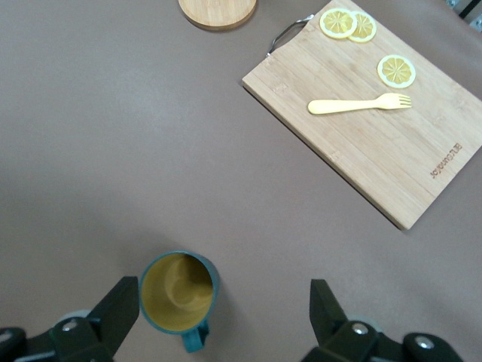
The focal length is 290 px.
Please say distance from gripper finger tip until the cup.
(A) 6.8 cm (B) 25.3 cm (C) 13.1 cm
(B)
